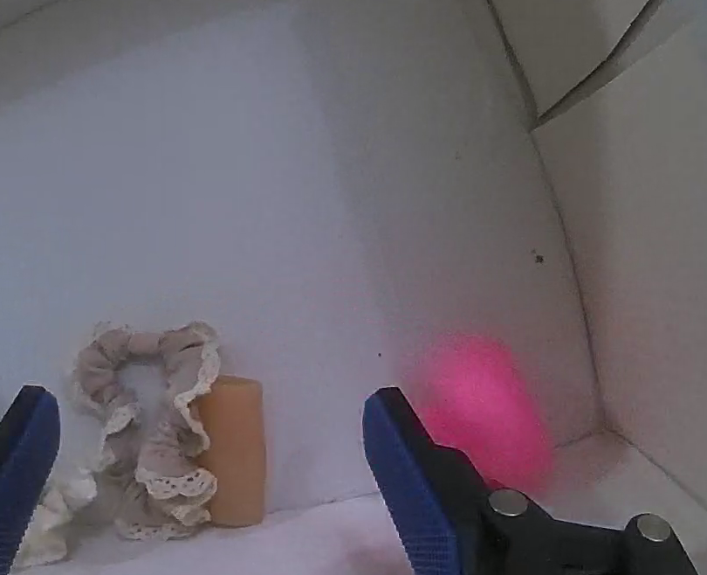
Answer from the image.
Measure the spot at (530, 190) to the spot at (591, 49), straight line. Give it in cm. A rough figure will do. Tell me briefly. The distance from the spot at (530, 190) to the spot at (591, 49) is 6 centimeters.
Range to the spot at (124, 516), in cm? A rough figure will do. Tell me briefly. The depth of the spot at (124, 516) is 16 centimeters.
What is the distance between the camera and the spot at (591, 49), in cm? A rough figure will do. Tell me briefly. The camera sees the spot at (591, 49) at a depth of 12 centimeters.
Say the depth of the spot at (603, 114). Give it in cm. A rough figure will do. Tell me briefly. Looking through the camera, the spot at (603, 114) is about 13 centimeters away.
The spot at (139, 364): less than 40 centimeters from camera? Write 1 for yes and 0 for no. 1
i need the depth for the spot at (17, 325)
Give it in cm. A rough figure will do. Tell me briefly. The distance between the lens and the spot at (17, 325) is 18 centimeters.
